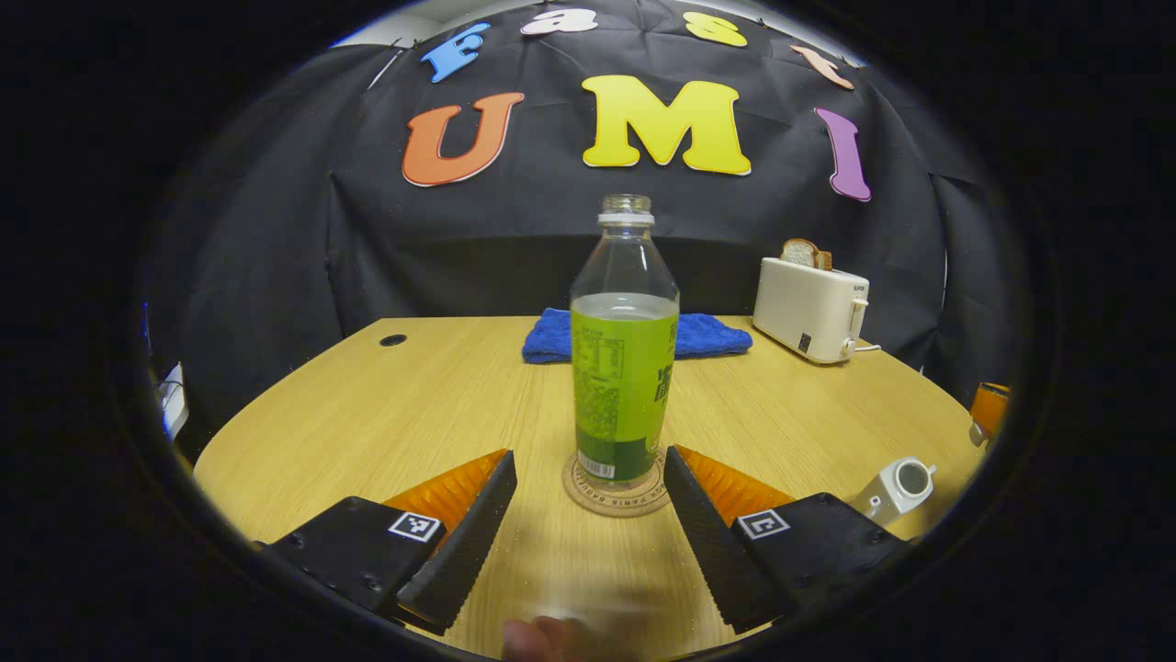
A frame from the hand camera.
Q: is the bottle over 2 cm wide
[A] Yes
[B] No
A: [A] Yes
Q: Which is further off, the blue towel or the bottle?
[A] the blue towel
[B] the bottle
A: [A] the blue towel
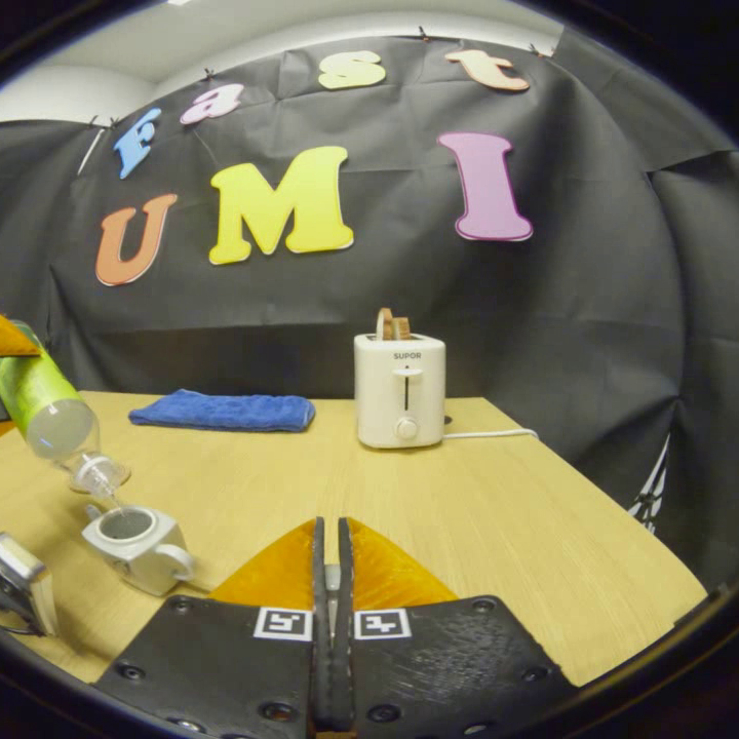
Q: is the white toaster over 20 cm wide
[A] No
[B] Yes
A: [A] No
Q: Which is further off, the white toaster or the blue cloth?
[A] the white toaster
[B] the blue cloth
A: [B] the blue cloth
